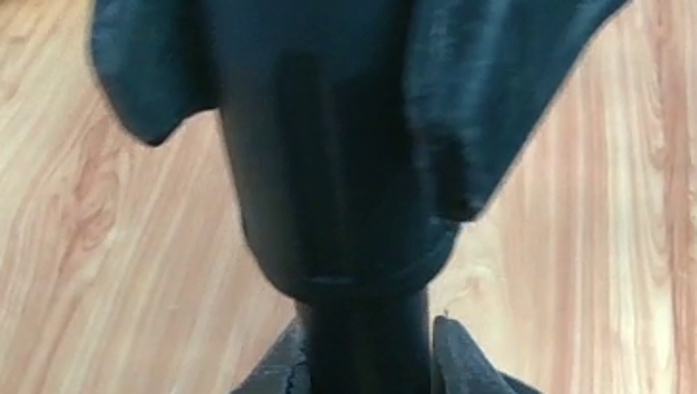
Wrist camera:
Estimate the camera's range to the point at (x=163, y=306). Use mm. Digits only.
389

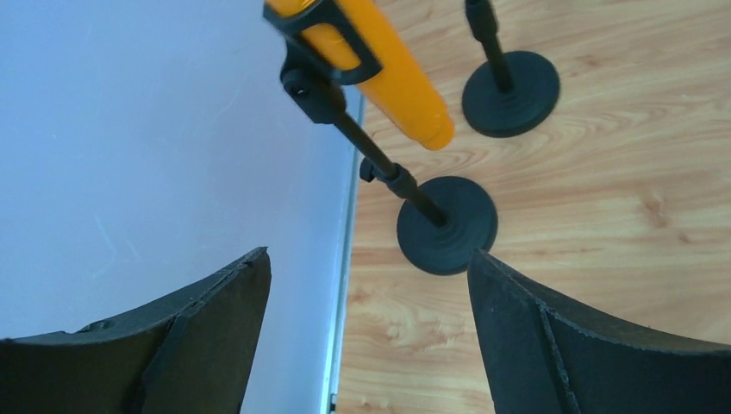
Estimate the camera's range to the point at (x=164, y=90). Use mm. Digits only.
337

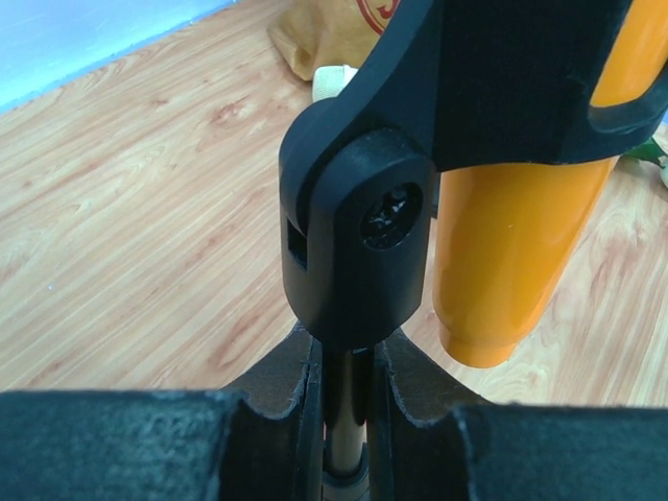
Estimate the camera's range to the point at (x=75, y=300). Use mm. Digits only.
350

